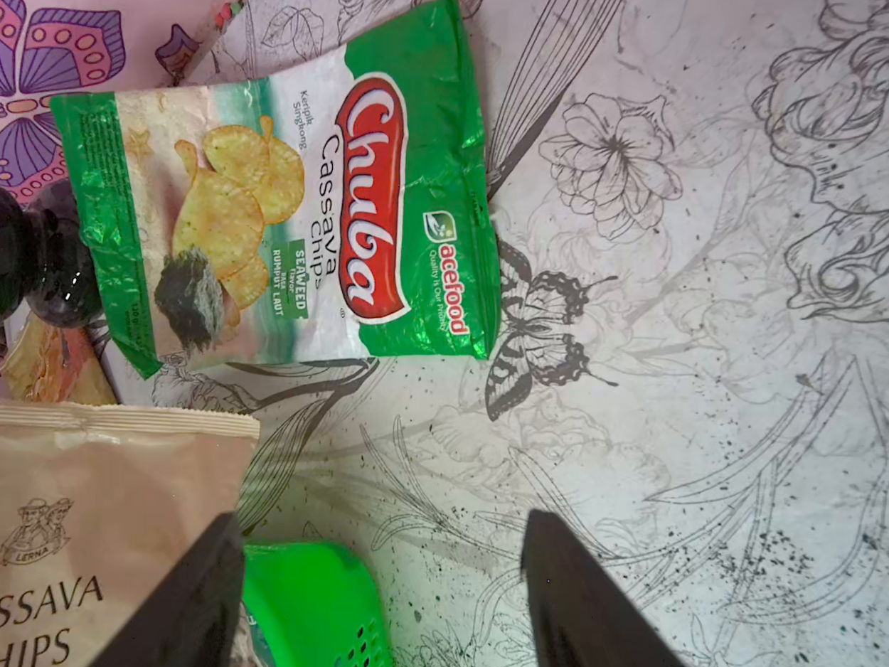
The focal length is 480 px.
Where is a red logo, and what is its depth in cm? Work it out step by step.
Position in the image: (372, 119)
Edges: (369, 74), (375, 323)
Size in the image = √((375 - 369)² + (323 - 74)²) = 249 px
Actual size ≈ 14.1 cm
Depth = focal length · actual size / size in the image = 480 · 14.1 / 249 = 27.2 cm
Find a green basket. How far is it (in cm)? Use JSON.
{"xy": [310, 593], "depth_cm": 25.1}
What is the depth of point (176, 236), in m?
0.336
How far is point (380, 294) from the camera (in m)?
0.270
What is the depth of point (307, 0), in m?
0.335
